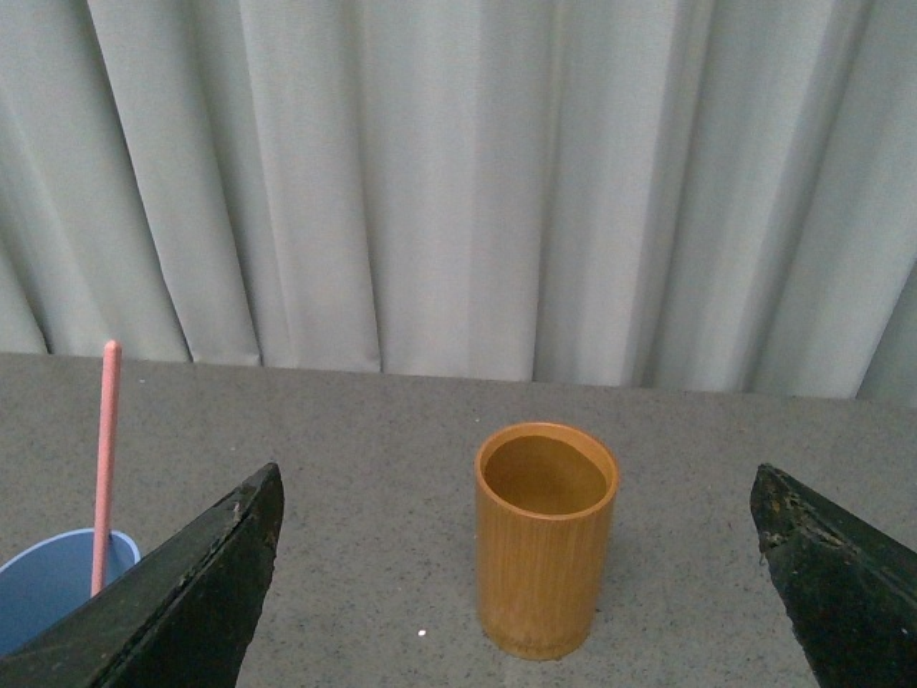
Input: Find: distance between gripper tips and the blue cup @ (x=46, y=581).
Output: 0.326 m
